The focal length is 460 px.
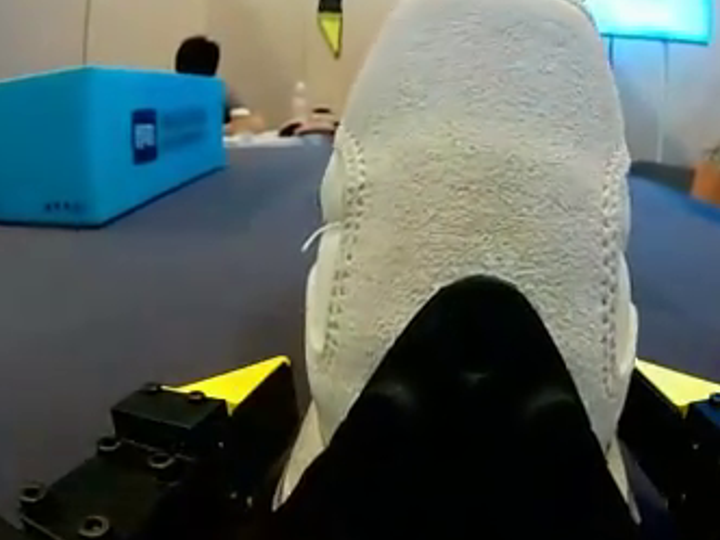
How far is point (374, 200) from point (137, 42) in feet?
8.733

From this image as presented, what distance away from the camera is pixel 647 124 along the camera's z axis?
174.4 centimetres

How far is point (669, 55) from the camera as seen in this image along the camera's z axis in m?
1.611

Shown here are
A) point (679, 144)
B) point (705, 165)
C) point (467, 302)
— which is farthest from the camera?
point (679, 144)

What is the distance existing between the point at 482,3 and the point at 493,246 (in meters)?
0.036

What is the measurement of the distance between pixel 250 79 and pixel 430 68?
8.531 ft

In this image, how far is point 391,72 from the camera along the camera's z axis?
0.206ft

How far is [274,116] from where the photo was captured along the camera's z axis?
2383 mm

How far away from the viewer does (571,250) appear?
5.9 centimetres

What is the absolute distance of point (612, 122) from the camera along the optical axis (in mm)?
63

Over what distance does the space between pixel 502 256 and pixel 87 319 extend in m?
0.229

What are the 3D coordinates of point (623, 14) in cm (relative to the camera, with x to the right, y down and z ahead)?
(104.6, -103.3, 142.5)

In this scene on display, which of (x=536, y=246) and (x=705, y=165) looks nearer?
(x=536, y=246)

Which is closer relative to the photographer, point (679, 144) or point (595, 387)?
point (595, 387)

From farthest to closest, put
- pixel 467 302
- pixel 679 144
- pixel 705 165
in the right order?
1. pixel 679 144
2. pixel 705 165
3. pixel 467 302

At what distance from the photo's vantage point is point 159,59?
2.232 meters

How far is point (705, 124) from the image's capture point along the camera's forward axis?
1.720 m

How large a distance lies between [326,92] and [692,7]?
1811 millimetres

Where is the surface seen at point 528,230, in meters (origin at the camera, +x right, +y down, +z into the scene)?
(0.022, -0.005, 0.059)

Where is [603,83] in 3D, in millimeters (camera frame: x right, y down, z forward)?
(38, -29, 61)

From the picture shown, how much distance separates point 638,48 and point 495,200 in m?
2.225

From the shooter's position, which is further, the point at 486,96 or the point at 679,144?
the point at 679,144

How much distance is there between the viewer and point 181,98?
1.712 feet
